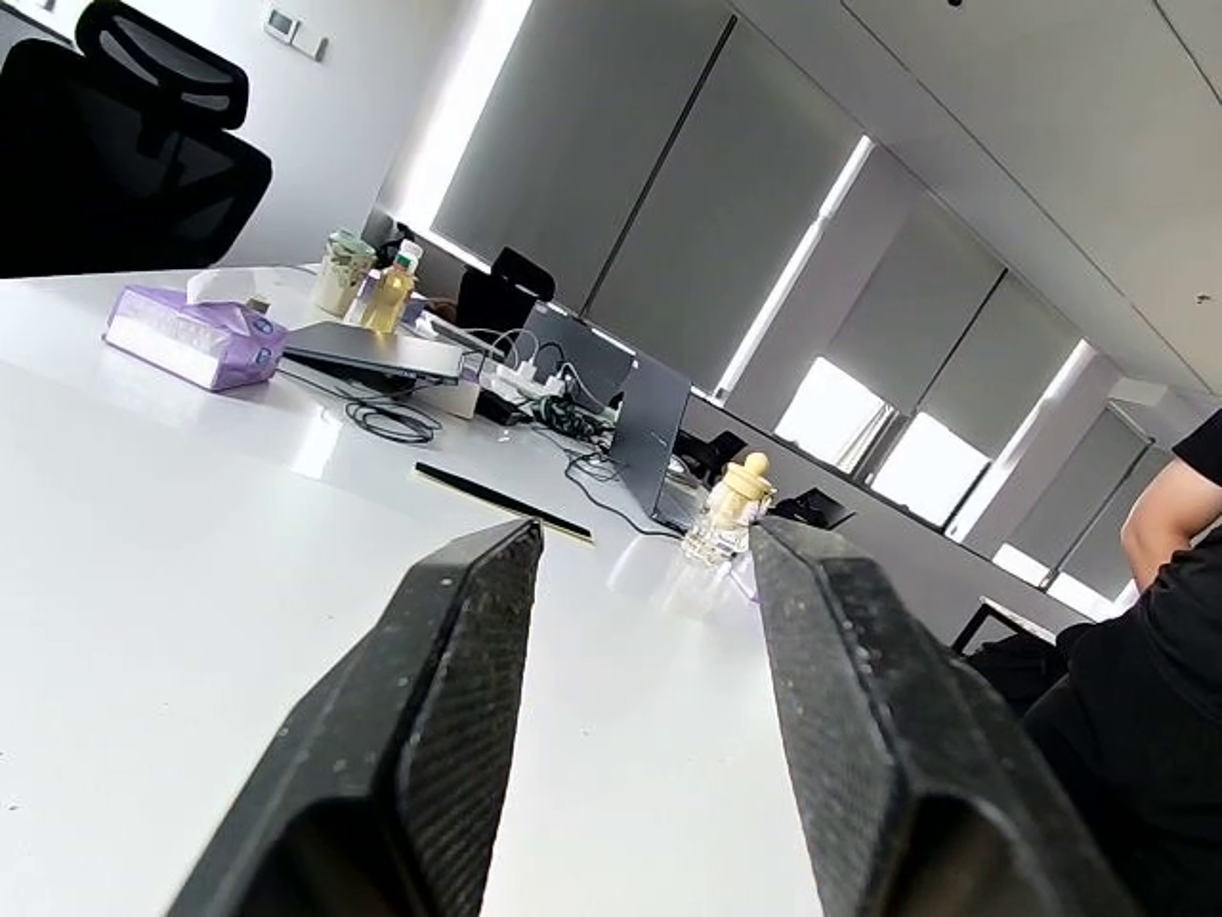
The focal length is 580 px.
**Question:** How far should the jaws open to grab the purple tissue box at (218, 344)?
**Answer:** I'd put it at 2.8 in.

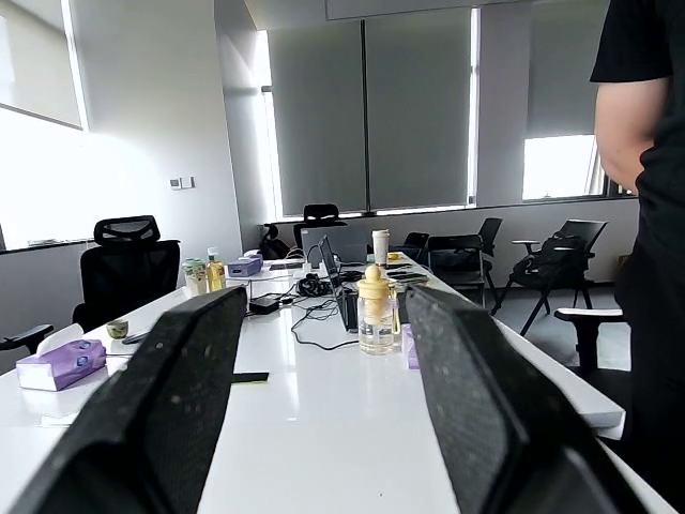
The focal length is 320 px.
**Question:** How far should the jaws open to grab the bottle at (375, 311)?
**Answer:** I'd put it at 2.9 in.

